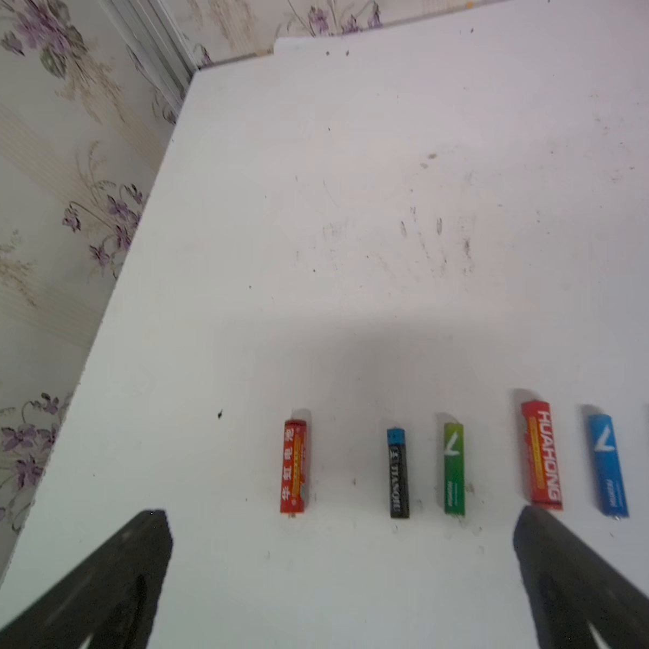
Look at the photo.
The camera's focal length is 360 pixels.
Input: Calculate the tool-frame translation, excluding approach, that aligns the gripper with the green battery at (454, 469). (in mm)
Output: Shift 56 mm right and 60 mm down.
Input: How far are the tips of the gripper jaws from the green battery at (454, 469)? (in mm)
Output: Close to 109 mm.
